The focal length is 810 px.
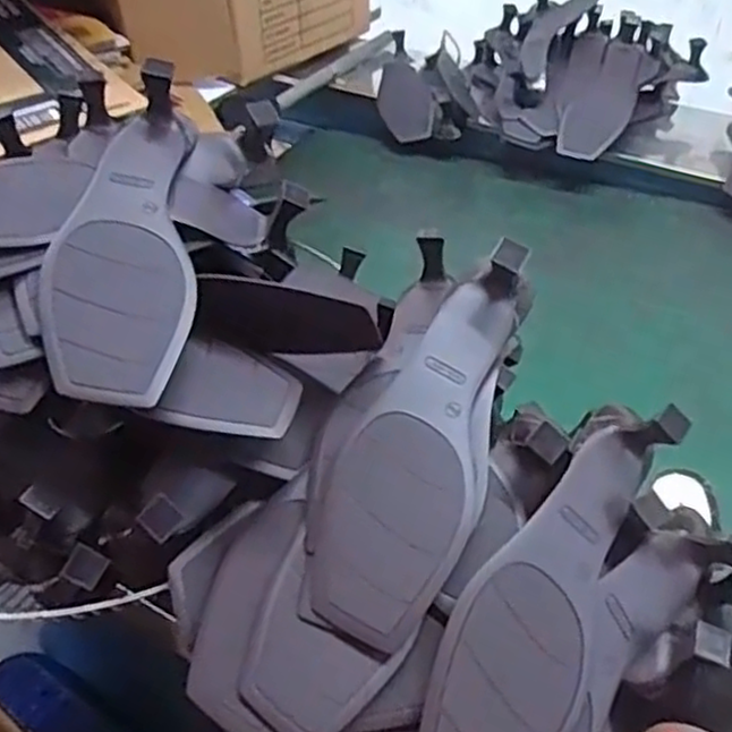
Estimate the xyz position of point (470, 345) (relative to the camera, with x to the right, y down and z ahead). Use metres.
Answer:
(0.065, -0.013, 0.498)

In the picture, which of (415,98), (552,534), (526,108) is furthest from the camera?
(415,98)

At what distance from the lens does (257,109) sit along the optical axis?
3.866ft

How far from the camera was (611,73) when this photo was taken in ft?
3.39

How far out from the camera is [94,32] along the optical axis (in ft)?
3.43

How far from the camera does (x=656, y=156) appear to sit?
1147mm

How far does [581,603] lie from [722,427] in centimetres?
39.1

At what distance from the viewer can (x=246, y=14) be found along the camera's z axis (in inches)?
43.32

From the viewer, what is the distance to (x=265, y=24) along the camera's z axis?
1124mm

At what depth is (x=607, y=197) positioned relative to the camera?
1.00 metres

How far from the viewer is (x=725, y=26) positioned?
169.1cm

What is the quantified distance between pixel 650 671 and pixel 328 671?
180mm

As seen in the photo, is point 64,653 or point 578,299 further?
point 64,653

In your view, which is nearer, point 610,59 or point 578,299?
point 578,299

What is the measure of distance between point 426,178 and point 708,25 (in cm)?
102.0

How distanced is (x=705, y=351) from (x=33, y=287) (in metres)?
0.62

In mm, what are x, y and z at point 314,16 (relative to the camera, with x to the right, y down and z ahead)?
(-76, -515, 1180)

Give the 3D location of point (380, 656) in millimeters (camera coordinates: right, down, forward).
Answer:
(7, 151, 422)

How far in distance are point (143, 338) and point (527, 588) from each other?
0.25 metres

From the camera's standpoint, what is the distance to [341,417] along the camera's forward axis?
19.04 inches

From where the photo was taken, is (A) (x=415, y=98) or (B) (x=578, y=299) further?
(A) (x=415, y=98)

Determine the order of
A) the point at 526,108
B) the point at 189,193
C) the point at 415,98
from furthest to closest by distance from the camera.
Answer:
the point at 415,98 → the point at 526,108 → the point at 189,193

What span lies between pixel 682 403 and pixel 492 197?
0.37 meters
